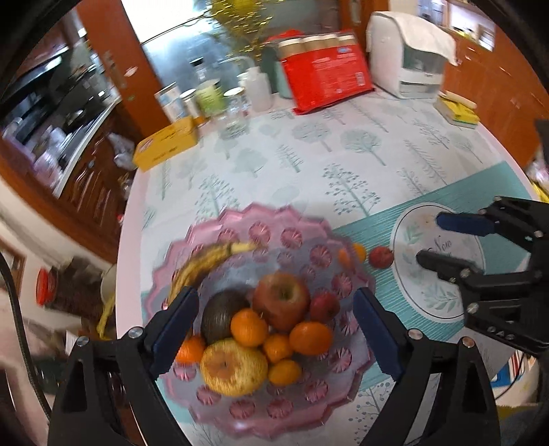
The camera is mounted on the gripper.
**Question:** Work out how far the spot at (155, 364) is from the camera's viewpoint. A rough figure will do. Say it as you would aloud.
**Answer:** six centimetres

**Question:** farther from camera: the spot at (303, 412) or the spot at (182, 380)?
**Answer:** the spot at (182, 380)

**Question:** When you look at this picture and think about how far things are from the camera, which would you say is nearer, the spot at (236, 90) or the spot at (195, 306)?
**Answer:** the spot at (195, 306)

